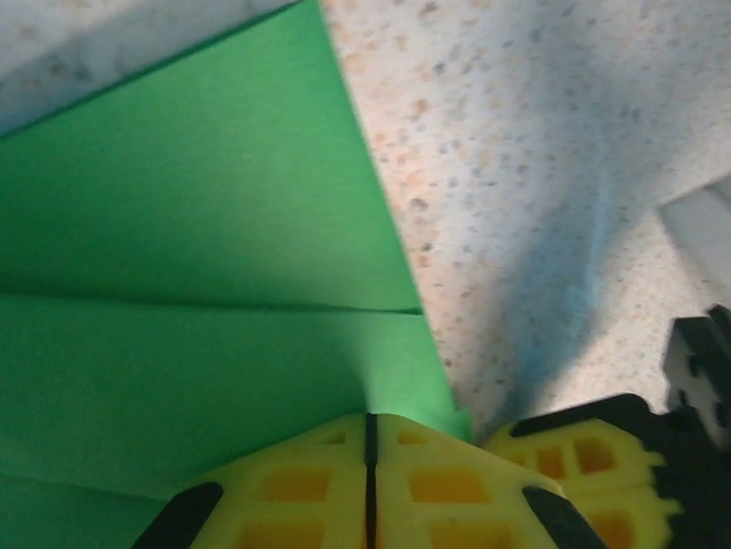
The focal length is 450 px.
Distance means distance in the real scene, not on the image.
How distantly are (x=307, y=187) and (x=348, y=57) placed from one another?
0.077ft

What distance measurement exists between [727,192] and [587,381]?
0.435 feet

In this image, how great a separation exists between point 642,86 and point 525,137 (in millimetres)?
73

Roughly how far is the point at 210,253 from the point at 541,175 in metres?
0.10

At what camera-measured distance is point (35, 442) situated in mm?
54

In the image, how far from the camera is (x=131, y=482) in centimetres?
6.2

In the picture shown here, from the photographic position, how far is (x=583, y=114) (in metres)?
0.13

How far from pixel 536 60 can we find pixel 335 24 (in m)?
0.06

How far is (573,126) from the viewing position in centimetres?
12.9

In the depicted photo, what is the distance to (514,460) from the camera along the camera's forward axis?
12.8 centimetres

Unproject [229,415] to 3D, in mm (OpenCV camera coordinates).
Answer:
(-22, 22, 70)

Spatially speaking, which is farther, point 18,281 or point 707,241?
point 707,241

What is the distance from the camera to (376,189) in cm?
8.2

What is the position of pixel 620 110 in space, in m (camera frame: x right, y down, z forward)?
(0.085, -0.054, 0.146)

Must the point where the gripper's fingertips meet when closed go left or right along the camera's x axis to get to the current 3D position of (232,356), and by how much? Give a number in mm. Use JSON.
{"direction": "left", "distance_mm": 22}

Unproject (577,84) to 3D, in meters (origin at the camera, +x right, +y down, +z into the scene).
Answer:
(0.060, -0.053, 0.124)

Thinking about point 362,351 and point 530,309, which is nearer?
point 362,351

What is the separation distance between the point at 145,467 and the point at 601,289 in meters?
0.17

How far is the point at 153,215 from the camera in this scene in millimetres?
58

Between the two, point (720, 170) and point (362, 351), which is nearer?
point (362, 351)

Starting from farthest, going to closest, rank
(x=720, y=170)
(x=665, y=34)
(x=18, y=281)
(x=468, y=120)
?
1. (x=720, y=170)
2. (x=665, y=34)
3. (x=468, y=120)
4. (x=18, y=281)

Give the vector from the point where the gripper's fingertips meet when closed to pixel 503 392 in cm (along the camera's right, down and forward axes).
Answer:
(4.3, 0.4, 5.1)

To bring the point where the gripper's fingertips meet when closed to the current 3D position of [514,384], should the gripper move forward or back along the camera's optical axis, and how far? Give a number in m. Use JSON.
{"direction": "forward", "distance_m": 0.055}

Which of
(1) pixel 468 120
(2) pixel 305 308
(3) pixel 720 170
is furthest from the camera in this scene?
(3) pixel 720 170

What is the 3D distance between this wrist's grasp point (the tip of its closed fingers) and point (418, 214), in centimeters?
4.8

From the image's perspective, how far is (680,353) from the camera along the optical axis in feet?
0.43

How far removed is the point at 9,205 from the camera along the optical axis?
49 mm
